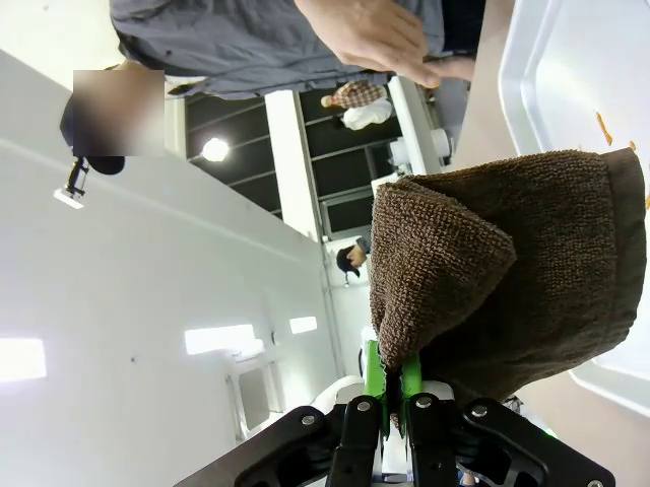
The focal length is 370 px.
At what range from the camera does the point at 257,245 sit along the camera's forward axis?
4048mm

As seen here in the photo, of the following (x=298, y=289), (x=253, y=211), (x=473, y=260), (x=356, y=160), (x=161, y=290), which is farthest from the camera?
(x=356, y=160)

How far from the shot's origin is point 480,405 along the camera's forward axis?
0.090 metres

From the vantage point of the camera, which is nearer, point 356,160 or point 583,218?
point 583,218

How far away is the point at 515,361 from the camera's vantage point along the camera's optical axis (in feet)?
0.425

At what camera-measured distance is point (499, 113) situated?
47.3cm

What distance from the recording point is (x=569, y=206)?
10.9 centimetres

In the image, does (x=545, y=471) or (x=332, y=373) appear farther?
(x=332, y=373)

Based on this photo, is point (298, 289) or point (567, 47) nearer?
point (567, 47)

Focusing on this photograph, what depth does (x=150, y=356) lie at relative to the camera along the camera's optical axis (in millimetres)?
2053

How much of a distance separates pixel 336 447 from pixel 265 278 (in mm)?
3974

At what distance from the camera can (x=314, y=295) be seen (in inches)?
214.55

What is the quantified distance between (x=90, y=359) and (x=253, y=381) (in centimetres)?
174.8

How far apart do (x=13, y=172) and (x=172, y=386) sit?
5.209 ft

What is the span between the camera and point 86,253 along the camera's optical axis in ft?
5.730

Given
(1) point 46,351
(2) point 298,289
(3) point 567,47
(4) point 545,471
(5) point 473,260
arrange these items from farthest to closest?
(2) point 298,289
(1) point 46,351
(3) point 567,47
(5) point 473,260
(4) point 545,471

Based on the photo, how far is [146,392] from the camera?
1.928m

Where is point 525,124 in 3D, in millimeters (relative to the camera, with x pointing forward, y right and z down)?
(371, 242, -153)

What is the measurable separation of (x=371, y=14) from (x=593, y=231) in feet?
1.002

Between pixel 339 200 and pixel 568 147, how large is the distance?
5.812 metres

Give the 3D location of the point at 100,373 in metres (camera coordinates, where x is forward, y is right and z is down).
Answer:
(1.631, -1.146, 0.624)

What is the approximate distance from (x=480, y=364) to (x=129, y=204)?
245.2 centimetres

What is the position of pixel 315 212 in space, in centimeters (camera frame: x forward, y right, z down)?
(598.6, -6.9, -68.2)
